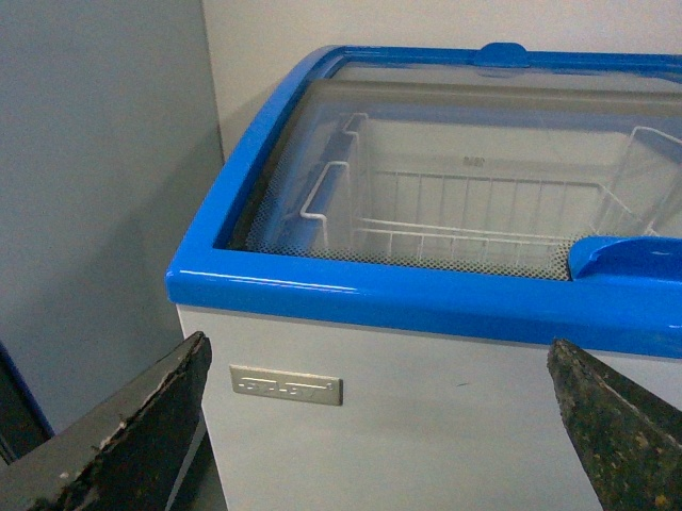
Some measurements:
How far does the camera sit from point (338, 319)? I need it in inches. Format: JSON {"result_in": 9.1}
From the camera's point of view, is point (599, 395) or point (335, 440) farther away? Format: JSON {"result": "point (335, 440)"}
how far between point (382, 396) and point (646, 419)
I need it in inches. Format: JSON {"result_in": 7.8}
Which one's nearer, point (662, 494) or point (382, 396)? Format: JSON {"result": "point (662, 494)"}
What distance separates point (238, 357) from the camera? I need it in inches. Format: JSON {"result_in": 10.3}
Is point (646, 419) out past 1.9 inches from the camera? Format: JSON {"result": true}
